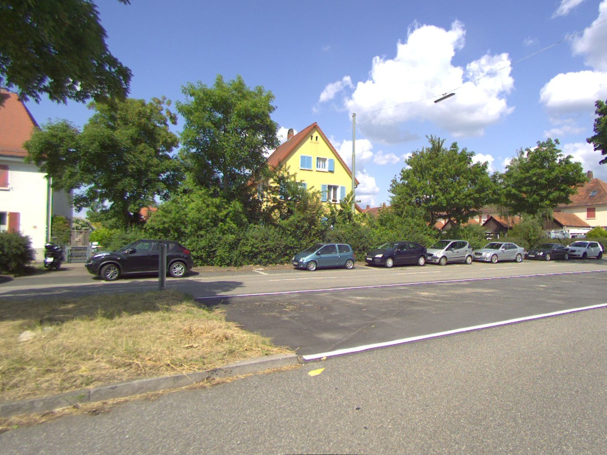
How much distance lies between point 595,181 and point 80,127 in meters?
64.8

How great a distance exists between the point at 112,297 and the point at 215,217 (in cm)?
1259

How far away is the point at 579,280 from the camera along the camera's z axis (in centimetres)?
1144

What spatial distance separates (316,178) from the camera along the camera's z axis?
32.6 metres

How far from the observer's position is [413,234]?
25.1m

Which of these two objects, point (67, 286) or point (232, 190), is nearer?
point (67, 286)

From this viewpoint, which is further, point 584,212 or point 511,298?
point 584,212

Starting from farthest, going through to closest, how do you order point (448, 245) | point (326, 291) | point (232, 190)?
point (448, 245) → point (232, 190) → point (326, 291)

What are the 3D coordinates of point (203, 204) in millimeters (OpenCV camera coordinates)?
(-5167, -1128, 19810)

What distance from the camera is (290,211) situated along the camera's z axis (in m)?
23.5

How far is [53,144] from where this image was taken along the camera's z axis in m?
17.1

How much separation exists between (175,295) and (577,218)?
6209 cm

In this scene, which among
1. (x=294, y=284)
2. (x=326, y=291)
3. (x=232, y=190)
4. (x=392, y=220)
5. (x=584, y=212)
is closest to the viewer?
(x=326, y=291)

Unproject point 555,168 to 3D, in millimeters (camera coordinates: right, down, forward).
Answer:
(21946, -4971, 31130)

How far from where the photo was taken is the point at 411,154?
28.9 metres

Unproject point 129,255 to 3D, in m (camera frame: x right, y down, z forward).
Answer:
(-6.97, 1.09, 15.52)

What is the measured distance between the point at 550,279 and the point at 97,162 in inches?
755

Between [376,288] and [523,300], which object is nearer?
[523,300]

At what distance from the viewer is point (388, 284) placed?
36.6 ft

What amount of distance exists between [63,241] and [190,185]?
1141 centimetres

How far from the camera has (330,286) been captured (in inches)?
426

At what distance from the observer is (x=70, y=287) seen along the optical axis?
1175cm

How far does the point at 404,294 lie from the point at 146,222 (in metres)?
17.2
